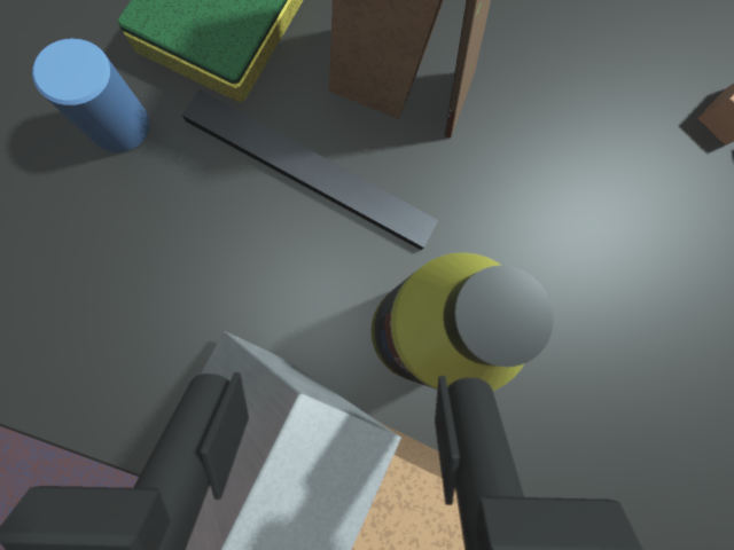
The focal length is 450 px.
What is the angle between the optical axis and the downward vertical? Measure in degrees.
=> 11
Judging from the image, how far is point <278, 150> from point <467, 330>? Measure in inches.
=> 6
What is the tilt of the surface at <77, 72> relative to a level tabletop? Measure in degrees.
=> 0
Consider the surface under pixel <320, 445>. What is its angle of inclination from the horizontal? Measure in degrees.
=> 24
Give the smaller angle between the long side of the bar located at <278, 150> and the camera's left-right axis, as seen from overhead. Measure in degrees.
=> 28
